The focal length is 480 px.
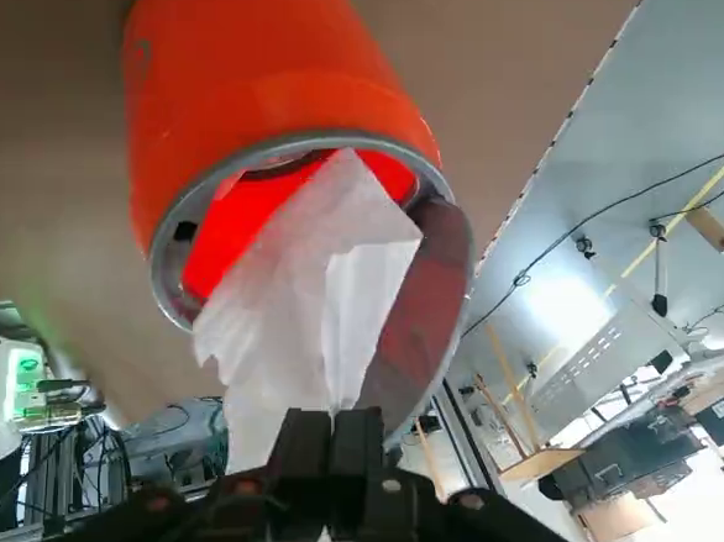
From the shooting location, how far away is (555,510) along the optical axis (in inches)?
113.82

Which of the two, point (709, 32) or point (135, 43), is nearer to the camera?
point (135, 43)

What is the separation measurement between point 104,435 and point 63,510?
0.90m

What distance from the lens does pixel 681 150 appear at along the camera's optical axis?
194.1cm

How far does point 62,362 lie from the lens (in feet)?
1.86

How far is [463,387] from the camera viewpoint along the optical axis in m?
3.15

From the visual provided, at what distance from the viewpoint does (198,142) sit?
0.21 m

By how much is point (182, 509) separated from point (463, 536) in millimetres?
55

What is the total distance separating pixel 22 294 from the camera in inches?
18.85

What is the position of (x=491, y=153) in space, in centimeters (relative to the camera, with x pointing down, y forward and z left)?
(-13.1, 53.5, -14.4)

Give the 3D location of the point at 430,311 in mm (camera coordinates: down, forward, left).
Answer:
(19, 224, -32)

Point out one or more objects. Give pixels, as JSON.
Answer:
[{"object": "white tissue", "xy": [305, 305]}]

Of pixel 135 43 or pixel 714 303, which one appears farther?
pixel 714 303

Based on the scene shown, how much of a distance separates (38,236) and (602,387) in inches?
100.17

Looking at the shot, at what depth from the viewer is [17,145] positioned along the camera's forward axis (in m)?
0.36

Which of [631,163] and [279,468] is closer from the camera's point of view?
[279,468]

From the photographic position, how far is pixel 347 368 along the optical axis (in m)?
0.16

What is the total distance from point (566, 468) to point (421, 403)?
2.75 meters
